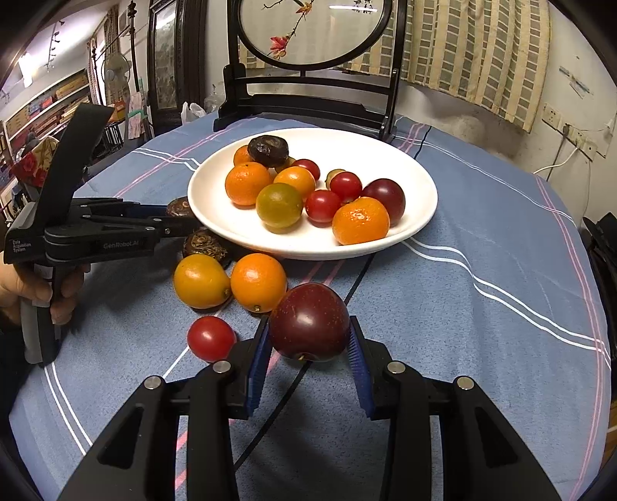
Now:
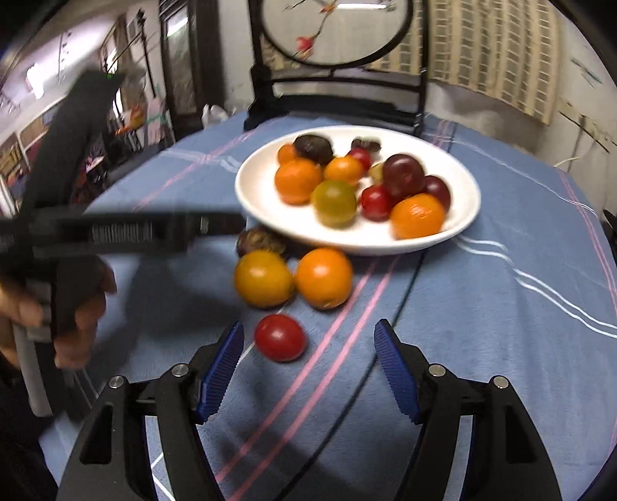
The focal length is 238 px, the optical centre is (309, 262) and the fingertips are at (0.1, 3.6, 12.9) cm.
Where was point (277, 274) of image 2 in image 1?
[212, 278]
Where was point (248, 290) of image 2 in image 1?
[183, 291]
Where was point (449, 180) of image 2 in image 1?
[403, 183]
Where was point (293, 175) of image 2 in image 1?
[243, 178]
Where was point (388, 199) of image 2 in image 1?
[334, 203]
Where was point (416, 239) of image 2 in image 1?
[358, 245]
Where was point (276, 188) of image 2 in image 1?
[226, 191]
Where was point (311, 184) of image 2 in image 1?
[259, 187]
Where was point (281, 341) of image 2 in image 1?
[211, 342]
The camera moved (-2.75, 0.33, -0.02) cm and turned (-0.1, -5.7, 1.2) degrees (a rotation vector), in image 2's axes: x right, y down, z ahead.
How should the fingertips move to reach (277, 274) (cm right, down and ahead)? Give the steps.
Match in image 1: (212, 278)
Lens distortion: too large to triangulate
Estimated depth ≈ 14.5 cm
Right of the camera = (x − centre x) × depth ÷ focal length = (277 − 309) × 14.5 ÷ 238 = -1.9 cm
Down from the camera = (y − centre y) × depth ÷ focal length = (274 − 262) × 14.5 ÷ 238 = 0.7 cm
From the fingertips = (right, down, depth) − fingertips = (-1.9, 0.7, 14.5) − (0.1, 3.6, 12.9) = (-2.0, -2.9, 1.6) cm
Between the fingers? no
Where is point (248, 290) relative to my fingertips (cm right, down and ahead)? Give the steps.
Match in image 1: (183, 291)
Lens distortion: too large to triangulate
Estimated depth ≈ 14.4 cm
Right of the camera = (x − centre x) × depth ÷ focal length = (248 − 309) × 14.4 ÷ 238 = -3.7 cm
Down from the camera = (y − centre y) × depth ÷ focal length = (290 − 262) × 14.4 ÷ 238 = 1.7 cm
From the fingertips = (right, down, depth) − fingertips = (-3.7, 1.7, 14.4) − (0.1, 3.6, 12.9) = (-3.8, -1.9, 1.5) cm
Between the fingers? no
